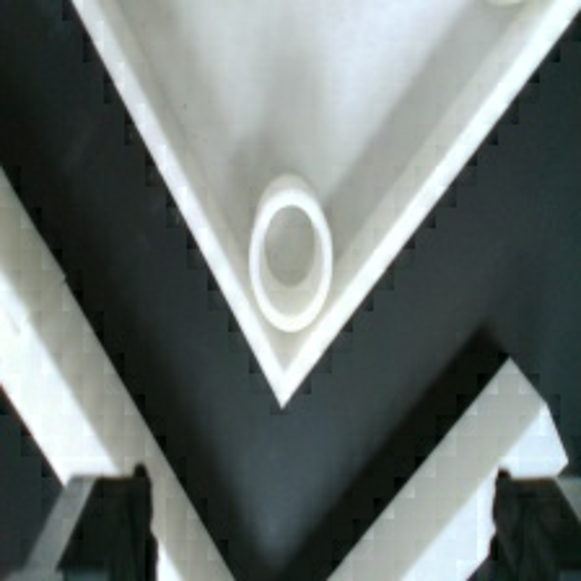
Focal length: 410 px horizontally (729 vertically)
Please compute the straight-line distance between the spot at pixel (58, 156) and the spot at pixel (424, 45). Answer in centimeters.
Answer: They're about 15.9cm apart.
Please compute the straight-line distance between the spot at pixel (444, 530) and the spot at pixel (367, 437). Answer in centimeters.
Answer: They're about 4.2cm apart.
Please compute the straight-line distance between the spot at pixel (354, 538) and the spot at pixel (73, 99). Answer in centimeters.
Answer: They're about 17.5cm apart.
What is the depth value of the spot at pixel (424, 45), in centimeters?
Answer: Looks like 17.7cm.
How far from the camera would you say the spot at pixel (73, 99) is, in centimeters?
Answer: The depth is 17.2cm.
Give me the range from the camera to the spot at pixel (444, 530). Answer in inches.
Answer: 7.3in or so.
